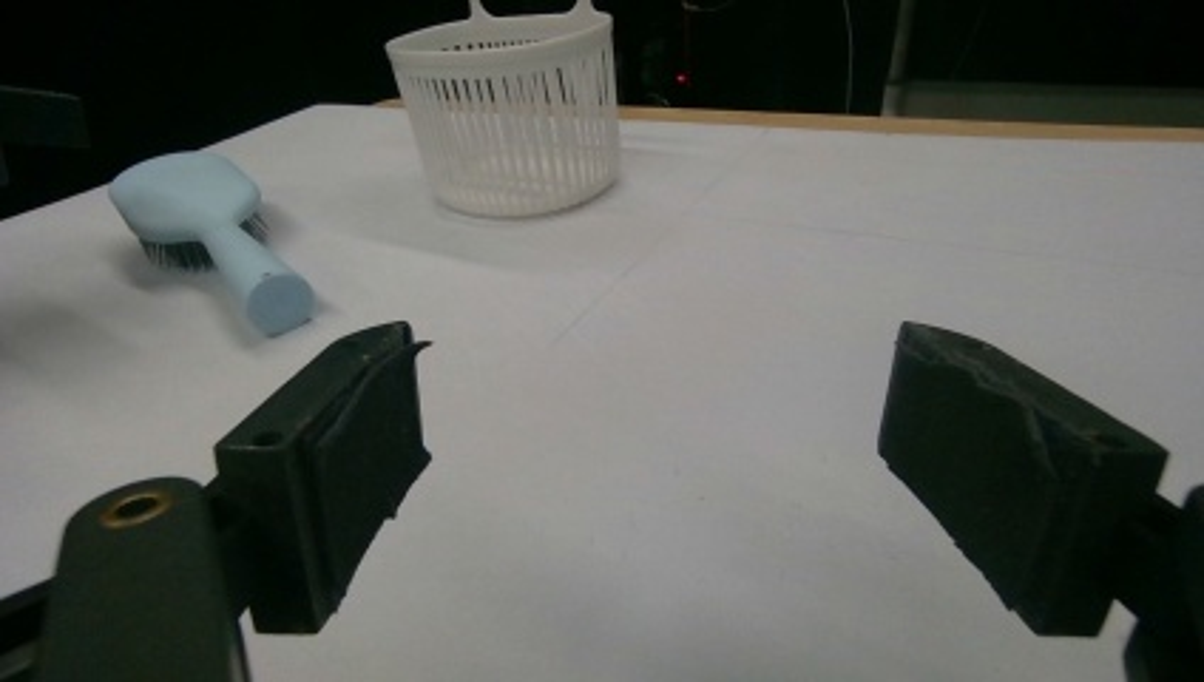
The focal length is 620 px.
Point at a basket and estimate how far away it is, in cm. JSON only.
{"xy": [512, 120], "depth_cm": 32.2}
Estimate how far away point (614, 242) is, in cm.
32.3
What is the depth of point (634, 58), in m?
1.868
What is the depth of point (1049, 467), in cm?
6.8
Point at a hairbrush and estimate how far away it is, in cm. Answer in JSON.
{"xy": [214, 225], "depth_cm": 33.1}
